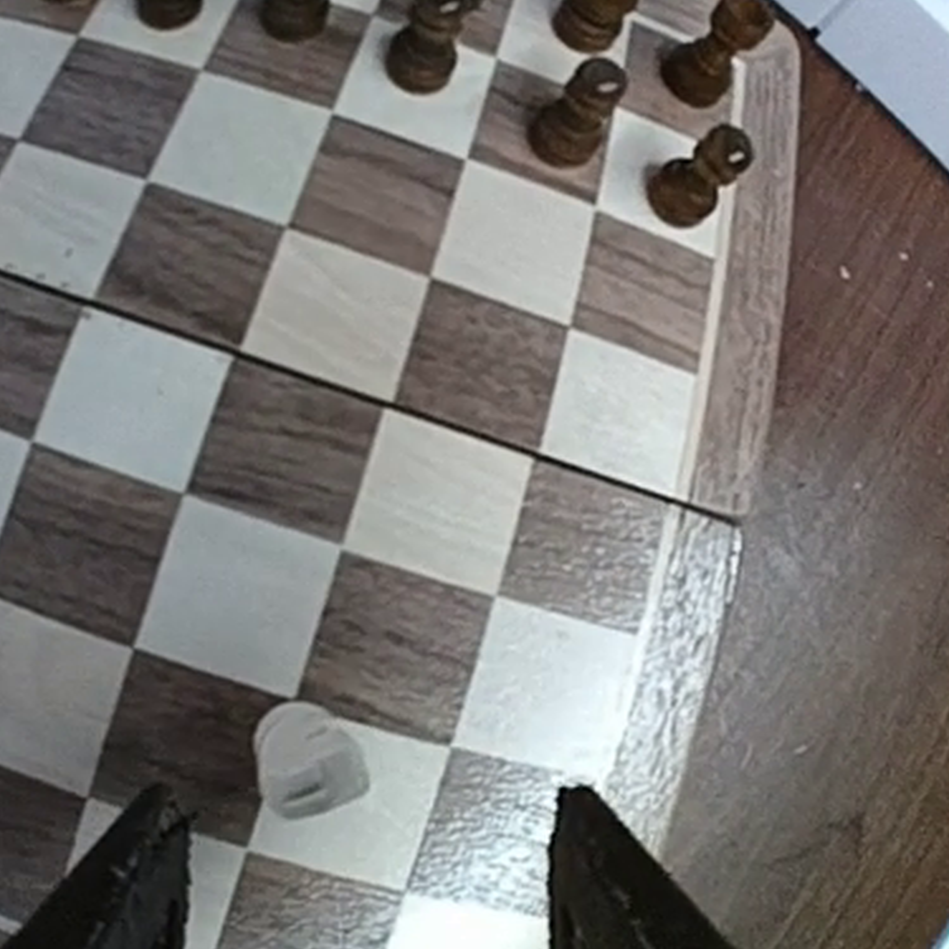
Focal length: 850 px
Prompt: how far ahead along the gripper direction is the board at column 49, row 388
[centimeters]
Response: 7.7 centimeters

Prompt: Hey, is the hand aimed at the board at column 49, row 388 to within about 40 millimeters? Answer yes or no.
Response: no

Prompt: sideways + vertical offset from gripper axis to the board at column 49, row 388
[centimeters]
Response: 6.1 centimeters left, 2.3 centimeters up

